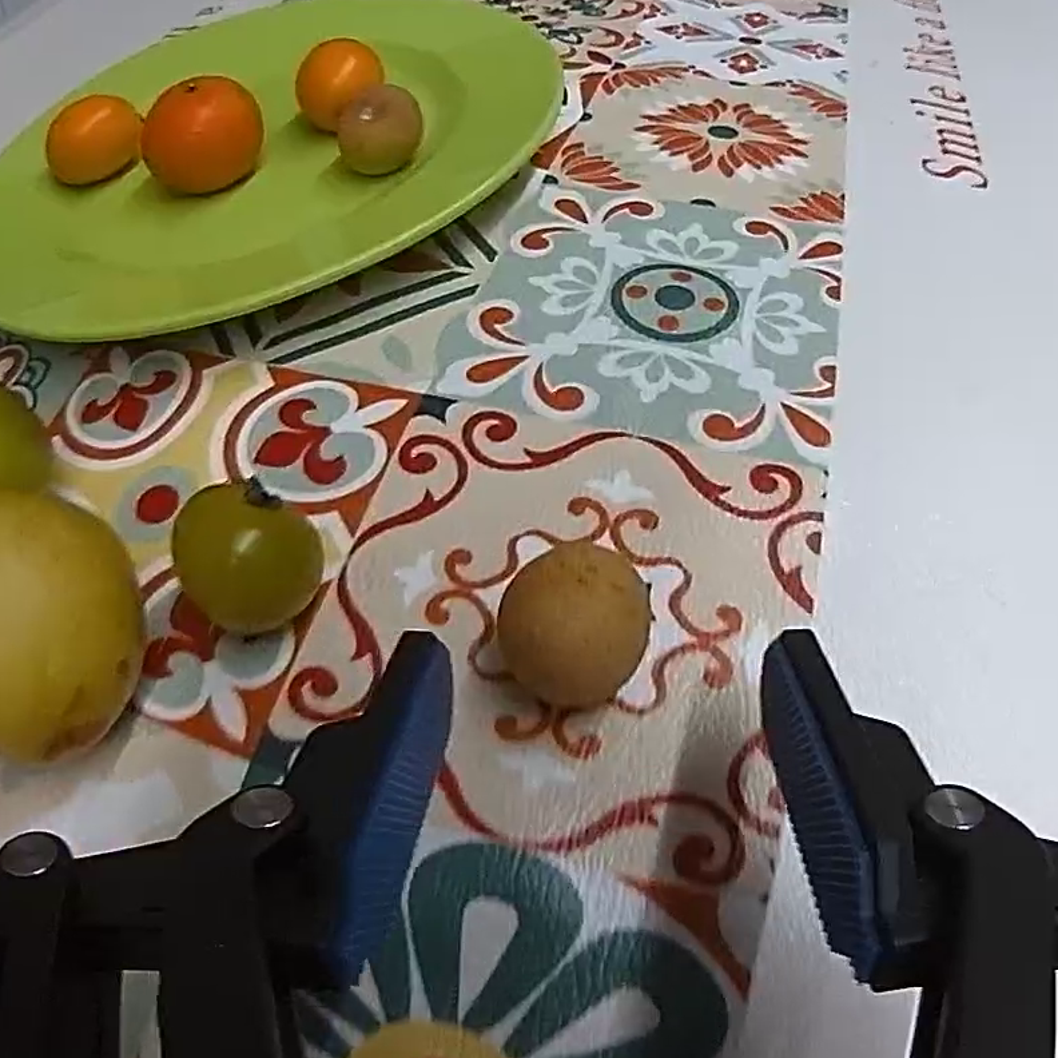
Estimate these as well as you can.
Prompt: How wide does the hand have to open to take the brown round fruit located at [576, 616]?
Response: ~2.4 centimetres

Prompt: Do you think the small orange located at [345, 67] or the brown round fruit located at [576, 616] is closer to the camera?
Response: the brown round fruit

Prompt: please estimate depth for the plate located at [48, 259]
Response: ~20.9 centimetres

